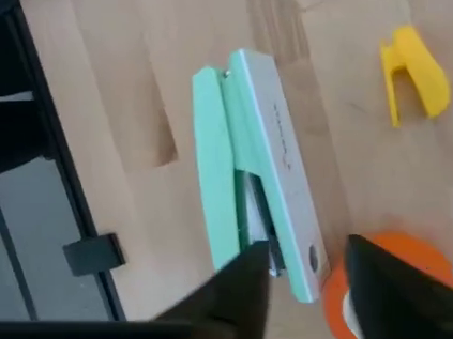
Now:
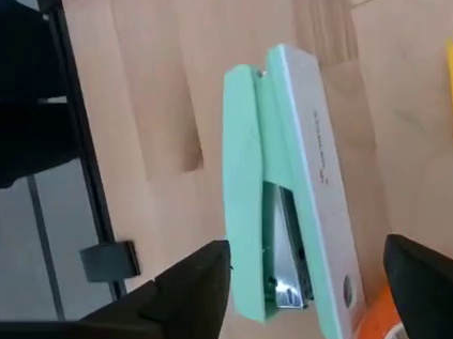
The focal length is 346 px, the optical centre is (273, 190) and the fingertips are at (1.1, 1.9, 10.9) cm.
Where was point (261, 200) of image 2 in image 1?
[234, 186]
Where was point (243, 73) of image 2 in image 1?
[209, 75]
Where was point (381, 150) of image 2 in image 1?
[335, 136]
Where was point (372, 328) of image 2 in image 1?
[335, 286]
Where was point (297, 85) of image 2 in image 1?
[257, 84]
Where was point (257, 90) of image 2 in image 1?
[223, 90]
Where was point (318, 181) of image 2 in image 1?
[282, 166]
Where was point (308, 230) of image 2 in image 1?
[276, 209]
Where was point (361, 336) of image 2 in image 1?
[327, 293]
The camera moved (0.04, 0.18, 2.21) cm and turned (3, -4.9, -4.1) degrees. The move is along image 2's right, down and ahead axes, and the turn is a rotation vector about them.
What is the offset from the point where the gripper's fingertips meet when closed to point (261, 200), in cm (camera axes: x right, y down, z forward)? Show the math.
In image 1: (234, 186)
Lens distortion: small
With the camera's turn undone = (234, 186) rotated by (-3, 4.9, 4.1) degrees = (263, 202)
Parallax in x = 263 − 261 = 2 px, too small to triangulate
Estimated depth ≈ 14.5 cm
Right of the camera = (x − centre x) × depth ÷ focal length = (261 − 273) × 14.5 ÷ 346 = -0.5 cm
Down from the camera = (y − centre y) × depth ÷ focal length = (200 − 190) × 14.5 ÷ 346 = 0.4 cm
Offset = (right, down, depth) − fingertips = (-0.5, 0.4, 14.5) − (1.1, 1.9, 10.9) = (-1.6, -1.5, 3.6) cm
Between the fingers? no
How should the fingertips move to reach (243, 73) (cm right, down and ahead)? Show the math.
In image 1: (209, 75)
Lens distortion: small
With the camera's turn undone = (209, 75) rotated by (-3, 4.9, 4.1) degrees = (247, 93)
Parallax in y = 93 − 73 = 20 px
Pixels from centre = 93 − 190 = -97 px
Depth = (focal length × move down − pixels from centre × move ahead) ÷ parallax = (346 × 0.18 − (-97) × 2.21) ÷ 20 = (62.28 − (-214.37)) ÷ 20 = 276.65 ÷ 20 = 13.8 cm
Right of the camera = (x − centre x) × depth ÷ focal length = (243 − 273) × 13.8 ÷ 346 = -1.2 cm
Down from the camera = (y − centre y) × depth ÷ focal length = (73 − 190) × 13.8 ÷ 346 = -4.7 cm
Offset = (right, down, depth) − fingertips = (-1.2, -4.7, 13.8) − (1.1, 1.9, 10.9) = (-2.3, -6.6, 2.9) cm
Between the fingers? no
